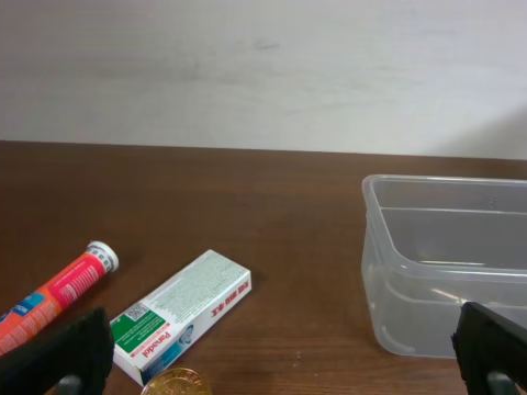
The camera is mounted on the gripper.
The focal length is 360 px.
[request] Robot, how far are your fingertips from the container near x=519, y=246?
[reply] Approx. 0.362 m
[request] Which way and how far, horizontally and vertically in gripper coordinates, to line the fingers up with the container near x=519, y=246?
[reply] Right by 0.240 m / down by 0.133 m
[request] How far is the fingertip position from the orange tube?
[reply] Approx. 0.275 m
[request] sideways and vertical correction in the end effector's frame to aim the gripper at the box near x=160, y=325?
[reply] Left by 0.095 m / down by 0.131 m
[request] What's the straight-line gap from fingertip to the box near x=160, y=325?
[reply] Approx. 0.206 m
